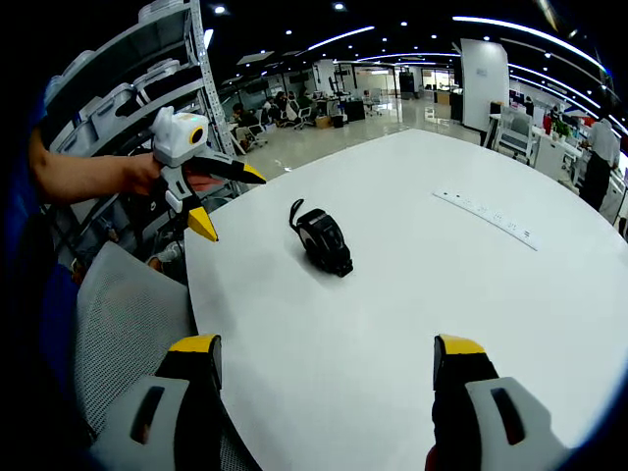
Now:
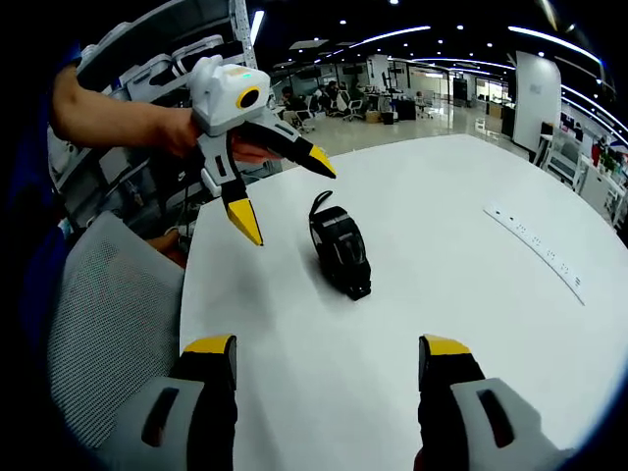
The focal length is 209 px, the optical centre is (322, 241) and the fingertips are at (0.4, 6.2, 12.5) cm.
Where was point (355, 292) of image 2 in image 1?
[341, 270]
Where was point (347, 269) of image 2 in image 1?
[332, 253]
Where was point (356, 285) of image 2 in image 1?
[341, 264]
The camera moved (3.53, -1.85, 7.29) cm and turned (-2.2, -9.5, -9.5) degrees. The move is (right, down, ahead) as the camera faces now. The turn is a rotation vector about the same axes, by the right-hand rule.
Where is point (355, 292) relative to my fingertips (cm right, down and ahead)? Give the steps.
Same point in image 1: (341, 270)
Lens distortion: small
With the camera's turn undone = (341, 270) rotated by (2.2, 9.5, 9.5) degrees = (372, 268)
Disparity in y = 268 - 292 = -24 px
Pixels from centre = 268 - 241 = 27 px
Depth = (focal length * move down - pixels from centre * move ahead) / disparity = (209 * (-1.85) - 27 * 7.29) / (-24) = (-386.65 - 196.83) / (-24) = -583.48 / (-24) = 24.3 cm
Right of the camera: about 4.0 cm
Down from the camera: about 6.2 cm
Offset = (right, down, depth) - fingertips = (4.0, 6.2, 24.3) - (0.4, 6.2, 12.5) = (3.6, 0.0, 11.8) cm
Between the fingers? no
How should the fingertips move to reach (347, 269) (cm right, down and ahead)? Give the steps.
Same point in image 1: (332, 253)
Lens distortion: small
With the camera's turn undone = (332, 253) rotated by (2.2, 9.5, 9.5) degrees = (366, 250)
Disparity in x = 366 - 347 = 19 px
Pixels from centre = 366 - 322 = 44 px
Depth = (focal length * move right - pixels from centre * move ahead) / disparity = (209 * 3.53 - 44 * 7.29) / 19 = (737.77 - 320.76) / 19 = 417.01 / 19 = 21.9 cm
Right of the camera = (x - centre x) * depth / focal length = (347 - 322) * 21.9 / 209 = 2.6 cm
Down from the camera = (y - centre y) * depth / focal length = (269 - 241) * 21.9 / 209 = 2.9 cm
Offset = (right, down, depth) - fingertips = (2.6, 2.9, 21.9) - (0.4, 6.2, 12.5) = (2.2, -3.3, 9.4) cm
Between the fingers? no
